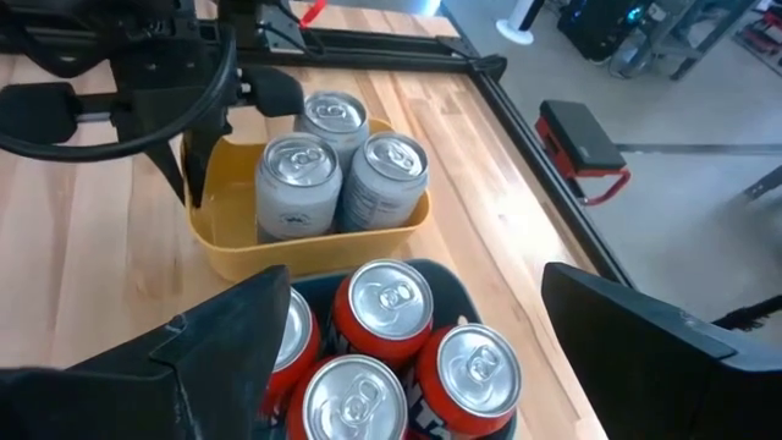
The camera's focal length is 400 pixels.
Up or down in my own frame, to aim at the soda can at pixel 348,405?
Down

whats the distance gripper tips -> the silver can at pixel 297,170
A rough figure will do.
Roughly 20 centimetres

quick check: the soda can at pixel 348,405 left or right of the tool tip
Left

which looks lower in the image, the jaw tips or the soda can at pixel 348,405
The soda can at pixel 348,405

